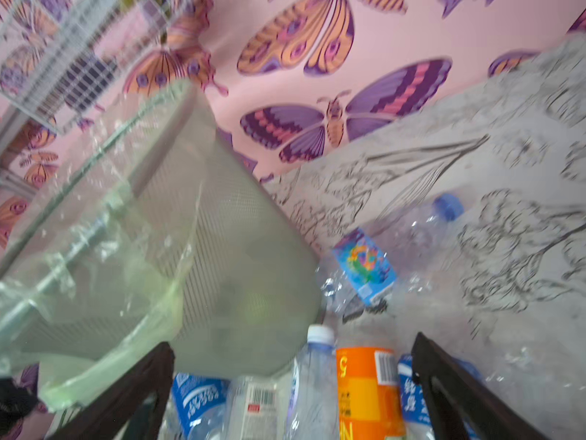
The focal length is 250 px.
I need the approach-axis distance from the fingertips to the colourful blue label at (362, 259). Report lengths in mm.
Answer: 173 millimetres
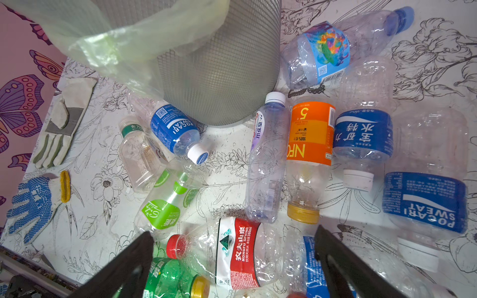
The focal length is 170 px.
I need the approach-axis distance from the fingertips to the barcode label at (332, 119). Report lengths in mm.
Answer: 155 millimetres
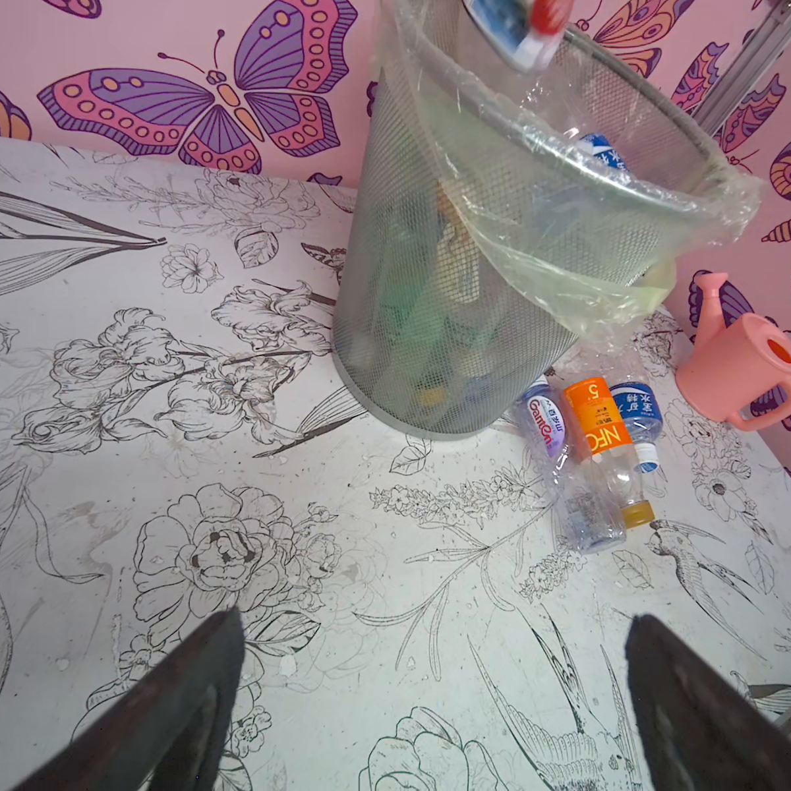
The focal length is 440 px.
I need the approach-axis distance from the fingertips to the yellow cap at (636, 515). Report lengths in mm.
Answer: 278 millimetres
